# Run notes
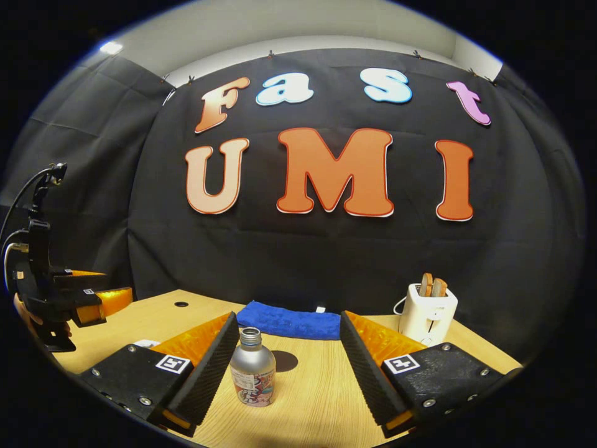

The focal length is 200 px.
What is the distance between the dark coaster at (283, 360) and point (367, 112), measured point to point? Approx. 84 centimetres
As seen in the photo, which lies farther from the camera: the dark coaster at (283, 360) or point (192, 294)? Point (192, 294)
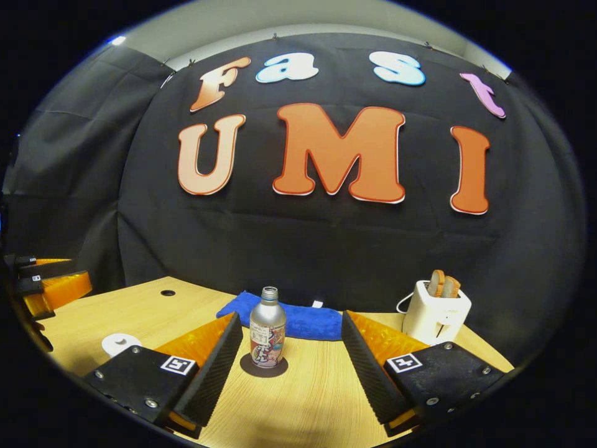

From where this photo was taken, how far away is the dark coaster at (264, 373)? Approx. 25 centimetres
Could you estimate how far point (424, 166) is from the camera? Approx. 42 centimetres
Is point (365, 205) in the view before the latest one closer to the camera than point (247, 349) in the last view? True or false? False
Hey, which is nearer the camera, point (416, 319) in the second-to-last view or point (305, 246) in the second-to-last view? Point (416, 319) in the second-to-last view
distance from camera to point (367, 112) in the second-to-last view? Approx. 55 centimetres
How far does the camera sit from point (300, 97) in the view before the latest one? Approx. 63 centimetres
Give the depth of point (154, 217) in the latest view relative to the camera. Approx. 66 centimetres
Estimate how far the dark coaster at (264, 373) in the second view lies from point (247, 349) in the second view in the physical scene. Approx. 9 centimetres
